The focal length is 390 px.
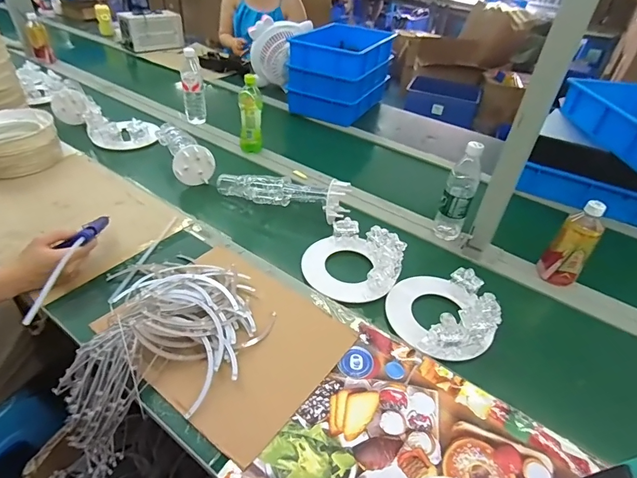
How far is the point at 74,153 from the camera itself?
1.106 meters

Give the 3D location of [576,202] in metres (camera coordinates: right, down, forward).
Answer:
(0.684, -0.097, 1.037)

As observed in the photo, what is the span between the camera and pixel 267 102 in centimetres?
145.9

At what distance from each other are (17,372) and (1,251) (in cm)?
23.9

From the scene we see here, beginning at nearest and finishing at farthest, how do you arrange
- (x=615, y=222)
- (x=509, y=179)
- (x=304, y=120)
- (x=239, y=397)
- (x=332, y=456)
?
(x=332, y=456)
(x=239, y=397)
(x=509, y=179)
(x=615, y=222)
(x=304, y=120)

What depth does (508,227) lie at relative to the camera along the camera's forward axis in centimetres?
118.0

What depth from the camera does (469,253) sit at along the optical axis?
34.25 inches

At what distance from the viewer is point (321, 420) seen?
1.815 ft

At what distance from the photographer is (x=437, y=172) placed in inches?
52.09

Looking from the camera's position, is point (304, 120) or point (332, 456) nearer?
point (332, 456)

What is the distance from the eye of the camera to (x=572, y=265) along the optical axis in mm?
789

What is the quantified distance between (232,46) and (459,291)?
1.770m

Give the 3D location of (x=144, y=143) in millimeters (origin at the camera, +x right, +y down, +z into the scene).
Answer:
(-516, -282, 1161)

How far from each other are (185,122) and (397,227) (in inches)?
31.82

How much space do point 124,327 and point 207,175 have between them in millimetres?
534

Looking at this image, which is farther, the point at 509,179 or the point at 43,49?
the point at 43,49

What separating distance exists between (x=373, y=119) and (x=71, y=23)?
1.914 m

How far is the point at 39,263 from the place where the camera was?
26.06 inches

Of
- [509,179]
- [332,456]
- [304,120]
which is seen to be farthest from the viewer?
[304,120]

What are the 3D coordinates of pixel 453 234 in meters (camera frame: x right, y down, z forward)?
(0.313, -0.011, 0.907)

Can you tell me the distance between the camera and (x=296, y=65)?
53.65 inches

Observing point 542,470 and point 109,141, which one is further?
point 109,141

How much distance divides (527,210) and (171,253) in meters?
0.966
